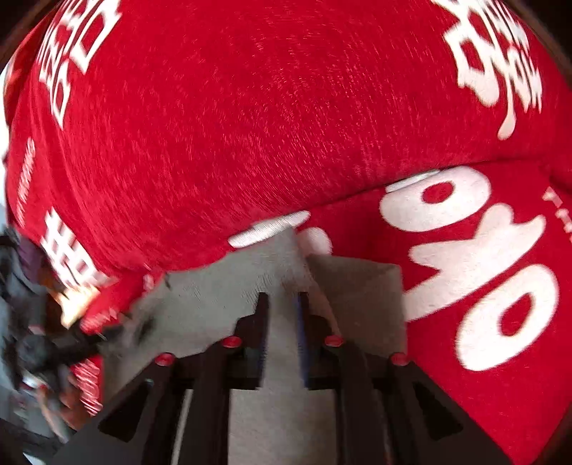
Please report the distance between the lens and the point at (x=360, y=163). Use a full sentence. The point at (x=360, y=163) is at a depth of 164 mm.
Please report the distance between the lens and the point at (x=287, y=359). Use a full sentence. The point at (x=287, y=359) is at a depth of 140 mm.
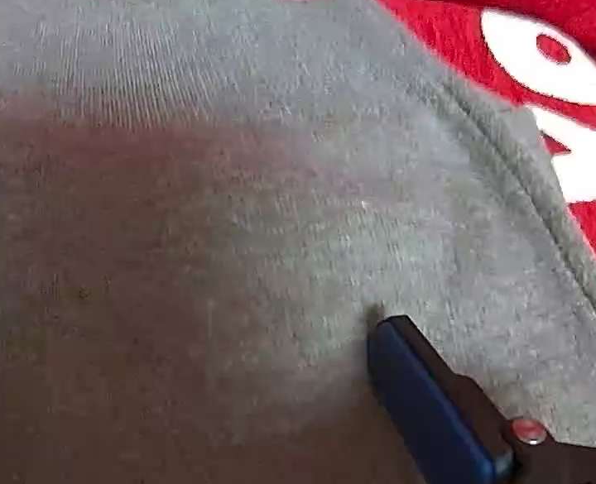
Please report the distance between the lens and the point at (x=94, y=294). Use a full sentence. The point at (x=94, y=294) is at a depth of 119 mm.
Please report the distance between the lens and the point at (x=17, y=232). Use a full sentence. The point at (x=17, y=232) is at a depth of 121 mm.
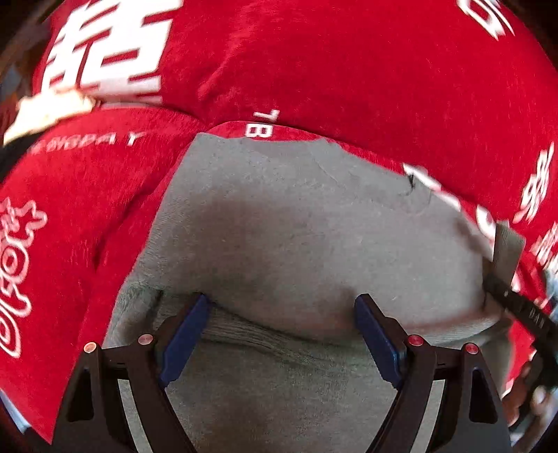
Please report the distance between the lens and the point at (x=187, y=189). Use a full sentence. The point at (x=187, y=189) is at a depth of 151 mm.
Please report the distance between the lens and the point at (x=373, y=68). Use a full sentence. The point at (x=373, y=68) is at a depth of 168 mm.
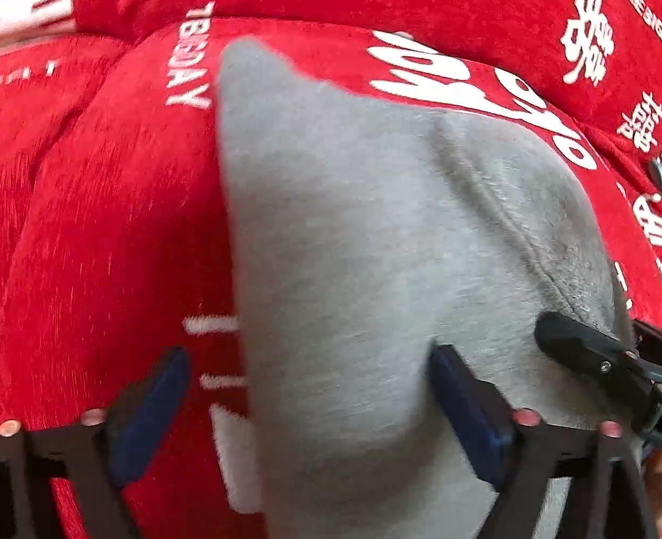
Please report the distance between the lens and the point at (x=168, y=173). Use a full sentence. The point at (x=168, y=173) is at a depth of 166 mm.
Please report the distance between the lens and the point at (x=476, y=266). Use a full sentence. The point at (x=476, y=266) is at a depth of 138 mm.
